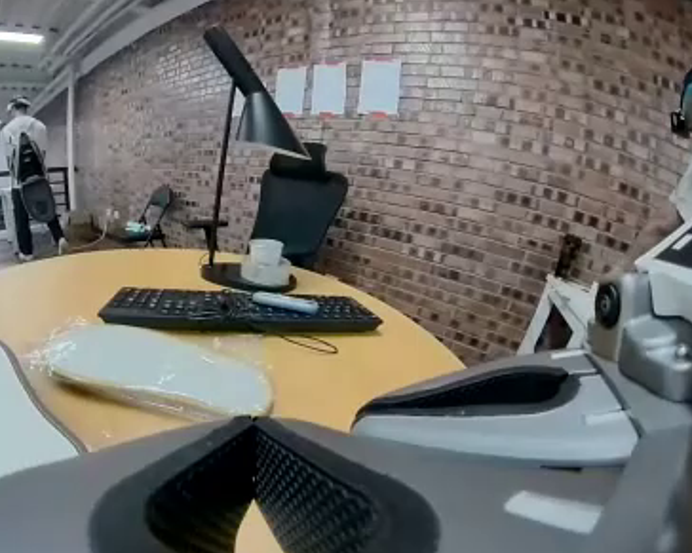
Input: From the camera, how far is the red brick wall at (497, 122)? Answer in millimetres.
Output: about 1294 mm
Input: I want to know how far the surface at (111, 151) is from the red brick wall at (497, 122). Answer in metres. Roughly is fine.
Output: about 3.69 m
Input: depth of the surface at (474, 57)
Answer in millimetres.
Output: about 1238 mm
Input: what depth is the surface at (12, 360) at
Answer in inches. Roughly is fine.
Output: about 6 in
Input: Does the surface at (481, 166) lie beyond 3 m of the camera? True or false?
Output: false
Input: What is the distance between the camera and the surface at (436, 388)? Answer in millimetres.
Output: about 139 mm
